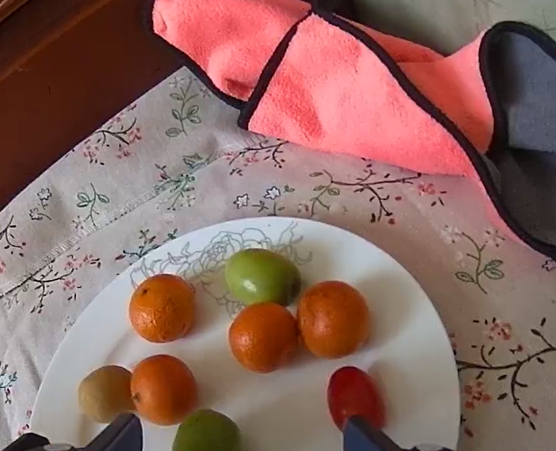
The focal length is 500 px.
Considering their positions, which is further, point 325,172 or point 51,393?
point 325,172

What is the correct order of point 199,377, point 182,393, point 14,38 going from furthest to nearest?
point 14,38 > point 199,377 > point 182,393

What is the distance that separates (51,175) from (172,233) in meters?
0.10

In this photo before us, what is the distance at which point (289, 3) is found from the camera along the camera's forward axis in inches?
11.62

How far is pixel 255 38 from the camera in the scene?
300mm

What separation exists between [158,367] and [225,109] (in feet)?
0.64

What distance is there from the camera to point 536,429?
0.528ft

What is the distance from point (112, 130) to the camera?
12.69 inches

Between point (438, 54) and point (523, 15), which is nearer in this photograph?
point (523, 15)

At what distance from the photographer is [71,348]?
0.25 metres

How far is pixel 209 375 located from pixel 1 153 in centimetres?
22.6

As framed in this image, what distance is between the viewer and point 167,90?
1.078 feet

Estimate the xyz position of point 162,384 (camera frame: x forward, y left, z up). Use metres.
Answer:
(0.199, 0.048, -0.066)

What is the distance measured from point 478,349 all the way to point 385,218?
0.285 feet

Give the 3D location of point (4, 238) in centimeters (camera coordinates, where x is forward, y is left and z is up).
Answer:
(31.4, 19.0, -0.4)

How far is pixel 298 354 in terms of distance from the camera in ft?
0.69

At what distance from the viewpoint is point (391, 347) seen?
7.71 inches

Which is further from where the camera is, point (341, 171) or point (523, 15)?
point (341, 171)

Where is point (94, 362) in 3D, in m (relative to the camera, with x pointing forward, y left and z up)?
(0.242, 0.096, -0.070)

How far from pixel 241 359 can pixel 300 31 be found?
192 mm

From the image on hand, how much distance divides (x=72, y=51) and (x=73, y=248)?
0.14 metres

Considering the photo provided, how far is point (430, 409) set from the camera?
0.563ft

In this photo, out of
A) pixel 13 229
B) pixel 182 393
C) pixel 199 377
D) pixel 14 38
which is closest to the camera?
pixel 182 393
